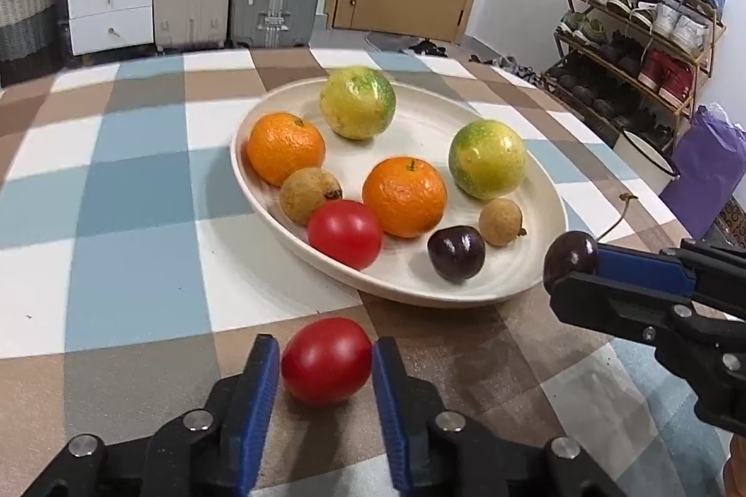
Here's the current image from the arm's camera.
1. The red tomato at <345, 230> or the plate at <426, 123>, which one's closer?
The closer one is the red tomato.
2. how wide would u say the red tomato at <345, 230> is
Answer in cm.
Something like 4.0 cm.
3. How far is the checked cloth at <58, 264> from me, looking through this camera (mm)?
It's about 197 mm away.
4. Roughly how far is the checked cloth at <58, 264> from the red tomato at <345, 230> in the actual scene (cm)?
The distance is about 17.5 cm.
